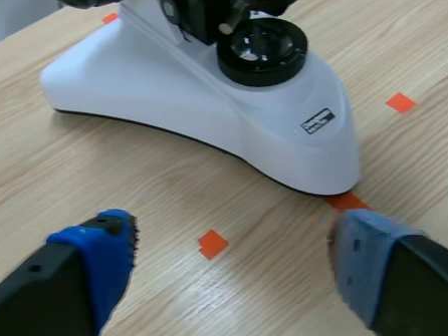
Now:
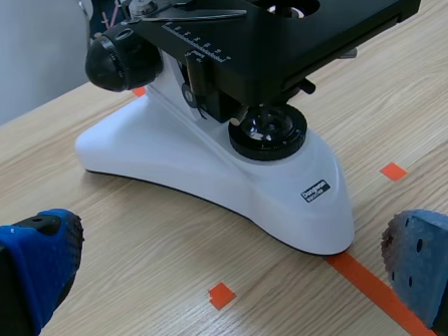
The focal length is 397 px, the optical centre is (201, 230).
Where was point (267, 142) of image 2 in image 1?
[263, 63]
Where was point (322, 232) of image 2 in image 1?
[326, 169]
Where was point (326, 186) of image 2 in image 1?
[331, 115]
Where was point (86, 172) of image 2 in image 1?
[56, 111]
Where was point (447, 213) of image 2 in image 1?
out of view
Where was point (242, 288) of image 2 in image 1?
[235, 235]
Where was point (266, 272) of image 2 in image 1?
[262, 217]
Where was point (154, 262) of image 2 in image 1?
[135, 209]
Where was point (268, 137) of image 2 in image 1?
[264, 58]
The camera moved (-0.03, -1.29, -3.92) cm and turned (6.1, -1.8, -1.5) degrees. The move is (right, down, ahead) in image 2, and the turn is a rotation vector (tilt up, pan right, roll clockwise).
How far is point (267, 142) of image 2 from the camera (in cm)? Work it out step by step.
Match in image 1: (263, 63)
Lens distortion: small
With the camera's turn undone = (263, 63) rotated by (-6.1, 1.8, 1.5) degrees = (277, 112)
Disparity in y = 112 - 142 = -30 px
Pixels from centre = 112 - 230 = -118 px
Depth = (focal length * move down - pixels from centre * move ahead) / disparity = (397 * (-1.29) - (-118) * (-3.92)) / (-30) = (-512.13 - 462.56) / (-30) = -974.69 / (-30) = 32.5 cm
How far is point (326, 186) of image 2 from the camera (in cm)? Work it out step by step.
Match in image 1: (331, 115)
Lens distortion: small
With the camera's turn undone = (331, 115) rotated by (-6.1, 1.8, 1.5) degrees = (344, 162)
Disparity in y = 162 - 186 = -24 px
Pixels from centre = 162 - 230 = -68 px
Depth = (focal length * move down - pixels from centre * move ahead) / disparity = (397 * (-1.29) - (-68) * (-3.92)) / (-24) = (-512.13 - 266.56) / (-24) = -778.69 / (-24) = 32.4 cm
